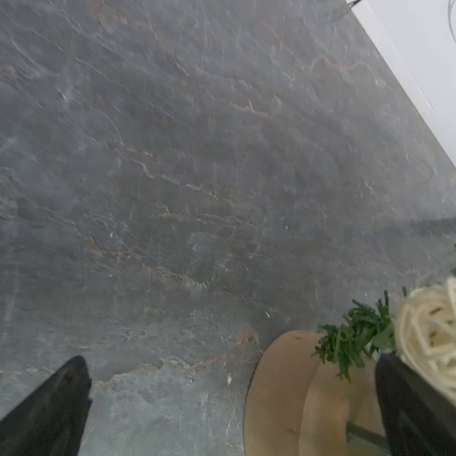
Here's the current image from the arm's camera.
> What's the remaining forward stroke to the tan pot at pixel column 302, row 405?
4.6 cm
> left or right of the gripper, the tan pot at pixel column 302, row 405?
right
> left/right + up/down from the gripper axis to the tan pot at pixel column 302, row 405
right: 4.3 cm, down: 10.4 cm
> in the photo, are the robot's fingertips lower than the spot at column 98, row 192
yes
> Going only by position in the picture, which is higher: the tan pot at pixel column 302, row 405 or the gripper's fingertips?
the gripper's fingertips
